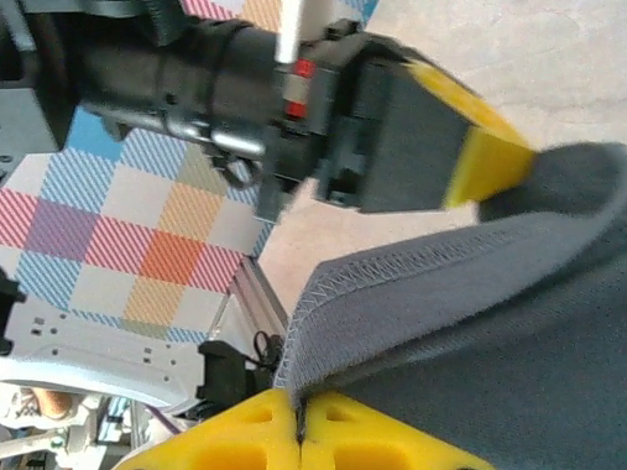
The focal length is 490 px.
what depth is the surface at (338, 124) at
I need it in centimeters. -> 18.5 centimeters.
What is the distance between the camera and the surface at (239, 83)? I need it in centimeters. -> 19.2 centimeters.
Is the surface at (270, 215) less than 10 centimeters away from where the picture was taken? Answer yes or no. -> No.
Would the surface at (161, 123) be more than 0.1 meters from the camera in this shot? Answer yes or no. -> Yes.
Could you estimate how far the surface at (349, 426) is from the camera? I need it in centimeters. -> 7.5 centimeters.
